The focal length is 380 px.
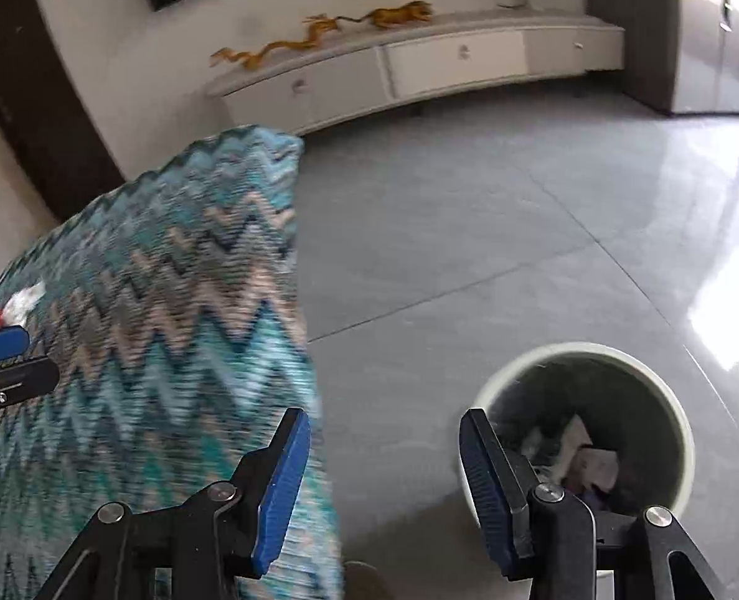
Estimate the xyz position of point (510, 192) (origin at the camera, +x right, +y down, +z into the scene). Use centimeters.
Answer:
(39.3, -30.7, 100.0)

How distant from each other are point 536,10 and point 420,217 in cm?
131.2

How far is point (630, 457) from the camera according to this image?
34.9 cm

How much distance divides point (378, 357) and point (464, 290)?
0.767 ft

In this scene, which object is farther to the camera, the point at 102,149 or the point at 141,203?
the point at 102,149

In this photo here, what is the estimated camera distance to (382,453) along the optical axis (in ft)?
1.969

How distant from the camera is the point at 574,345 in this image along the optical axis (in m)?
0.369

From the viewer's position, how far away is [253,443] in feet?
0.540

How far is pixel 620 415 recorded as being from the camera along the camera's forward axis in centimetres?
36.8

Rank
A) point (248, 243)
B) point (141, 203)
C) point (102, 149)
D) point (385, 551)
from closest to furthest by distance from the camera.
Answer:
point (248, 243)
point (141, 203)
point (385, 551)
point (102, 149)

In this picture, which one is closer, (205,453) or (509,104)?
(205,453)

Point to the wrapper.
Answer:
(23, 299)

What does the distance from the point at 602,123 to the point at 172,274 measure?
62.28 inches

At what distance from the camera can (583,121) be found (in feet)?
4.055

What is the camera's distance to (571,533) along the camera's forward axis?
57 mm

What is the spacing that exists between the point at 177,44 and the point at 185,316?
1548mm

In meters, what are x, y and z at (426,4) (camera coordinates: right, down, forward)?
(0.213, -1.189, 1.188)

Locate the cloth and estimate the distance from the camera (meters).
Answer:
(159, 346), 0.223 meters

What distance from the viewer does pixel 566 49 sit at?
1.239 metres

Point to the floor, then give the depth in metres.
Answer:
(470,246), 0.882 metres
